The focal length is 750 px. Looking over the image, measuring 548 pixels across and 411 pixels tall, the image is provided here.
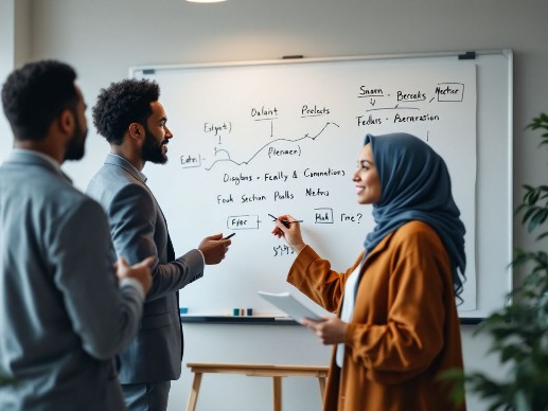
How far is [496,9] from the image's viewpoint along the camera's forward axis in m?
3.39

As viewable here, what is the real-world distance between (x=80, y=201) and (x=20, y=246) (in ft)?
0.50

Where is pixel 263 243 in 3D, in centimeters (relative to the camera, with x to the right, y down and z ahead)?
(-5, 18, 351)

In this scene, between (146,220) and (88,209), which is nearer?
(88,209)

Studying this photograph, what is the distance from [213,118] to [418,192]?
65.4 inches

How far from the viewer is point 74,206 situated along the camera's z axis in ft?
4.90

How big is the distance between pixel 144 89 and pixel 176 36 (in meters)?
1.20

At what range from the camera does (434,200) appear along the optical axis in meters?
2.11

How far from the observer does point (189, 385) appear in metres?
3.61

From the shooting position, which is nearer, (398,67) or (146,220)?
(146,220)

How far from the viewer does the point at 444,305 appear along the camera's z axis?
203 cm

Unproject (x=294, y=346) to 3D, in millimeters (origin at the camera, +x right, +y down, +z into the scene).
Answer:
(94, 660, 3519)

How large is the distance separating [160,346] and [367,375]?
0.64 metres

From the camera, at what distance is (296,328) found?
3512 mm

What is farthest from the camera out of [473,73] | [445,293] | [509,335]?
[473,73]

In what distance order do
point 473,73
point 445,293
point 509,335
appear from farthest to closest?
point 473,73, point 445,293, point 509,335

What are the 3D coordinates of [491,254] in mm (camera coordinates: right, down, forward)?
(956, 217, 3360)

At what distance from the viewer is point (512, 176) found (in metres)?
3.34

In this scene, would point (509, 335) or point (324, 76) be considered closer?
point (509, 335)

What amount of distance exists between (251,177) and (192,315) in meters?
0.71

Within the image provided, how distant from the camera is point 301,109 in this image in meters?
3.50

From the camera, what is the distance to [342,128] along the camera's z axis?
11.4 feet

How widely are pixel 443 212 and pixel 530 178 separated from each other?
4.66 feet
